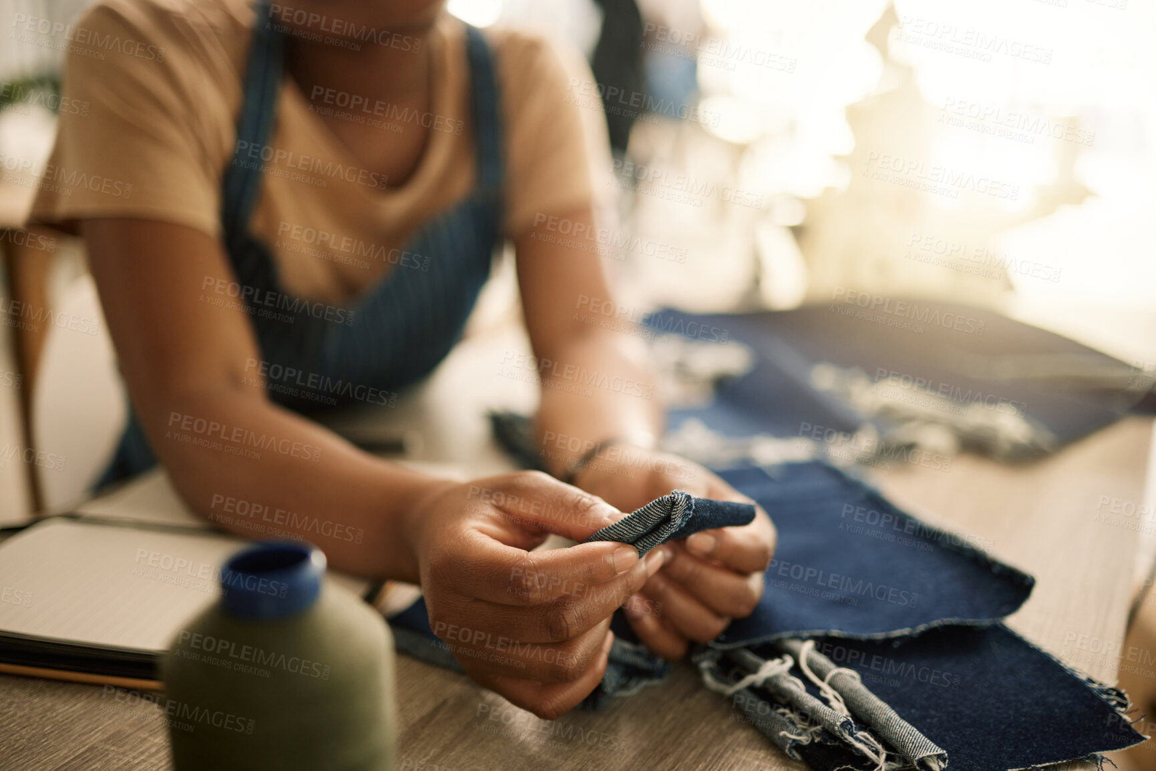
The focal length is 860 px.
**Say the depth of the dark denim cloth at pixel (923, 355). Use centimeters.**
~95.2 cm

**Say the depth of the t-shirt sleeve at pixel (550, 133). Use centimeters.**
~77.7 cm

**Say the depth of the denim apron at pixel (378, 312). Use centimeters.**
~73.1 cm

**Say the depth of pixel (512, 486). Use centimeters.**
~46.6 cm

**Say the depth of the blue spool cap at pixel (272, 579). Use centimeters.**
~30.1 cm

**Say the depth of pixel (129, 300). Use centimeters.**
~56.7 cm

